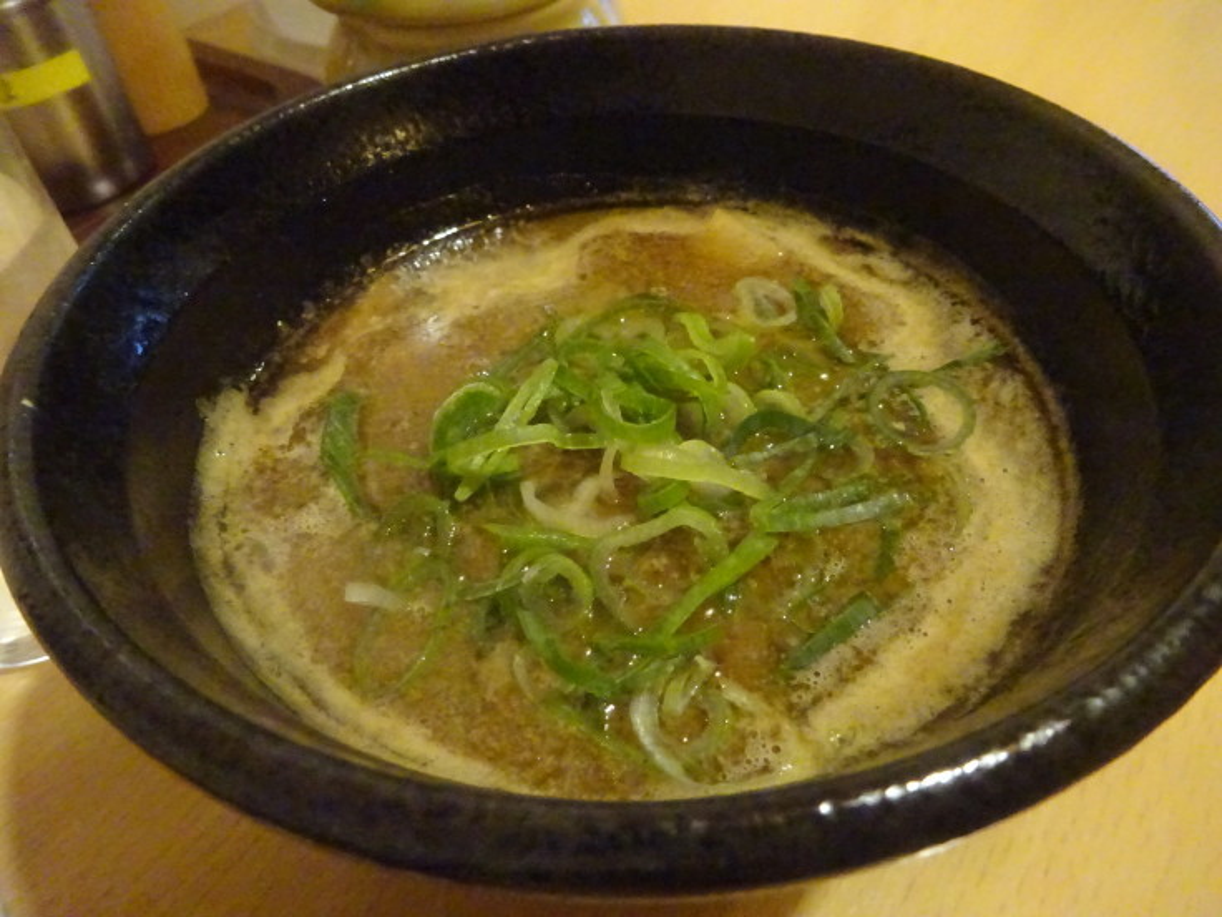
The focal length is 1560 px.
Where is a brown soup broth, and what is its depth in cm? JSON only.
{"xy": [757, 623], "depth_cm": 20.6}
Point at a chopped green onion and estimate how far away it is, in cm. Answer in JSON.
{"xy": [693, 467], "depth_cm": 21.1}
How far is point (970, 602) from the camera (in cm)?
20.8
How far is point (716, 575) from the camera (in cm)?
20.3
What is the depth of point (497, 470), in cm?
21.8
